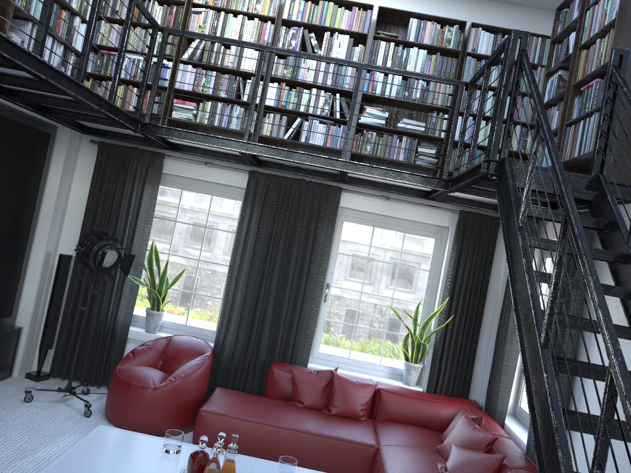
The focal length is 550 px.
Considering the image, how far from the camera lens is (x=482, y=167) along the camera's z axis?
3396 mm

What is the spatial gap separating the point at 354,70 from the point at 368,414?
3.23m

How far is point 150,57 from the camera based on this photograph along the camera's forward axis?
179 inches

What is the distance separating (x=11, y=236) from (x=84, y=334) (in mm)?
1173

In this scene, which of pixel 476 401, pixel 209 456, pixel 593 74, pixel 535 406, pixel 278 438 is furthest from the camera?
pixel 476 401

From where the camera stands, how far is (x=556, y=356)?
2330mm

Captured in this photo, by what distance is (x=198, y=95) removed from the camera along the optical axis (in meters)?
5.36

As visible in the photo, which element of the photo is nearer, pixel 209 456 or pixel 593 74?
pixel 209 456

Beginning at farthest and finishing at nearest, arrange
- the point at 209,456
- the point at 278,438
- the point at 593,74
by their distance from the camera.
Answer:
the point at 278,438
the point at 593,74
the point at 209,456

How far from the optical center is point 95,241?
4697mm

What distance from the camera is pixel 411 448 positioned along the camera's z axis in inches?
167

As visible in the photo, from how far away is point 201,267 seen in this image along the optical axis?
18.4 ft

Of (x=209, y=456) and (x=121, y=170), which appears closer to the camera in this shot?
(x=209, y=456)

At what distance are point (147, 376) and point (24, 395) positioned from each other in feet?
3.90

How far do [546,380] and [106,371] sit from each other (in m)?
4.48

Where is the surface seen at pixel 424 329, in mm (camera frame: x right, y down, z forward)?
(1042, 1092, 5203)

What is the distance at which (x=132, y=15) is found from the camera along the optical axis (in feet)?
13.3

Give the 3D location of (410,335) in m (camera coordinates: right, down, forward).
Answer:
(0.92, 1.18, 5.30)

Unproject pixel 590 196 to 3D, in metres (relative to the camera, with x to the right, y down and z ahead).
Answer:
(1.60, -0.10, 3.18)

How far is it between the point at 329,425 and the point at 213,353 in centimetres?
147

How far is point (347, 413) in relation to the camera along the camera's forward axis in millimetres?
4690

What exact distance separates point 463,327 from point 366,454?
64.6 inches

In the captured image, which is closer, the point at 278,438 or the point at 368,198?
the point at 278,438
